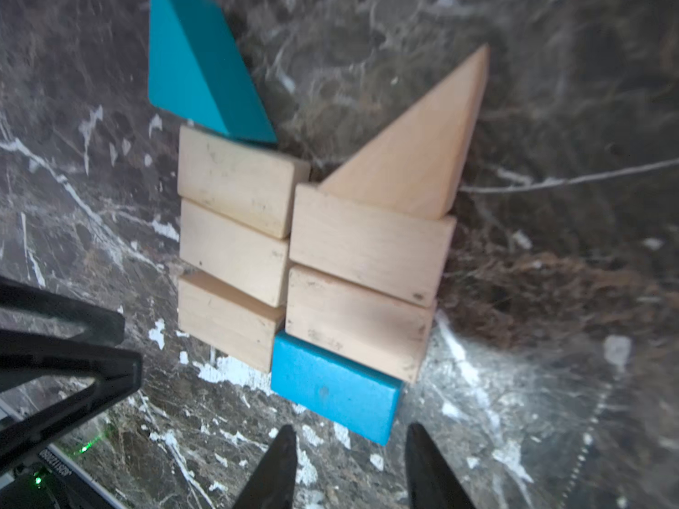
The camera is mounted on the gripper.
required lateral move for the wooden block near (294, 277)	left
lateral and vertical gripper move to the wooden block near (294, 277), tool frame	0.024 m left, 0.026 m up
